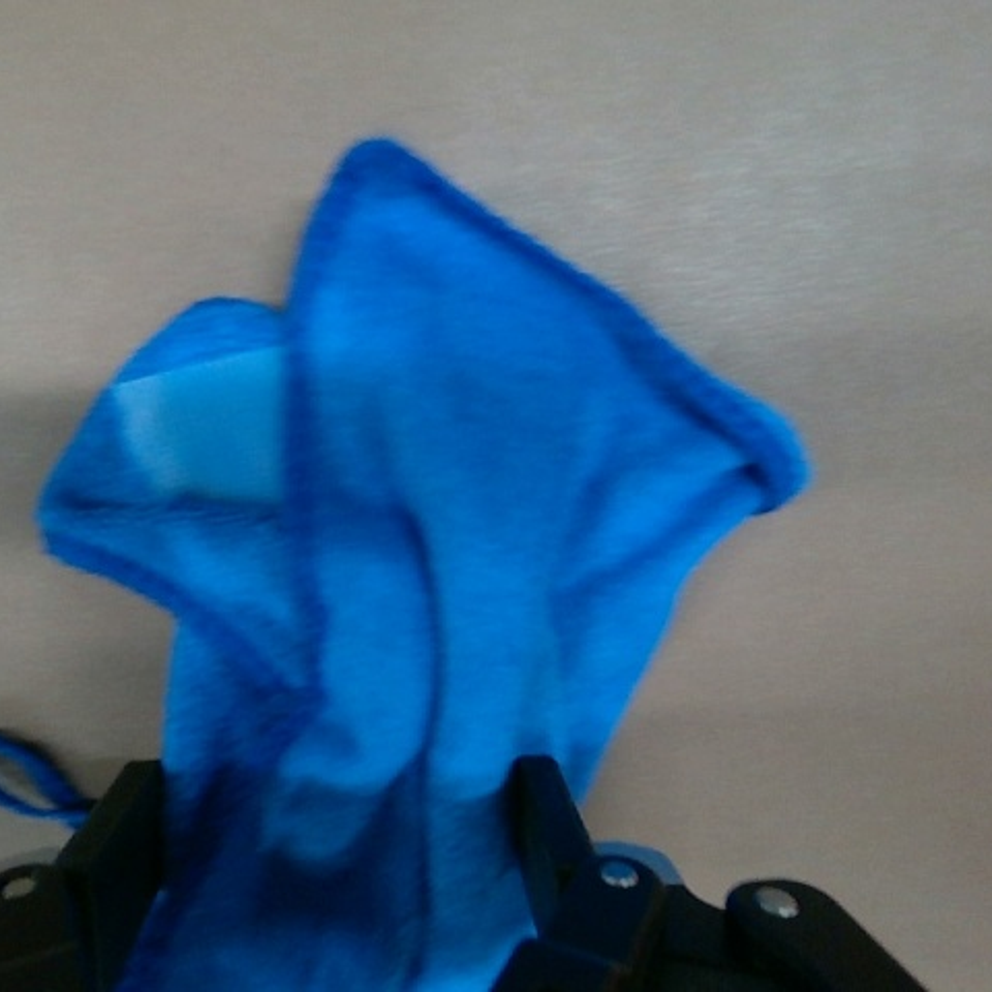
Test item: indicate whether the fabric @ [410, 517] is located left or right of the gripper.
Right, I think.
